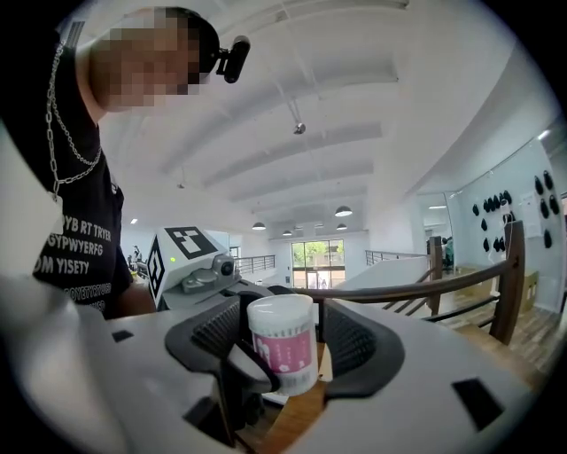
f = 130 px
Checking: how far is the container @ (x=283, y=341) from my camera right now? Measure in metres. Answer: The container @ (x=283, y=341) lies at roughly 0.10 m from the camera.
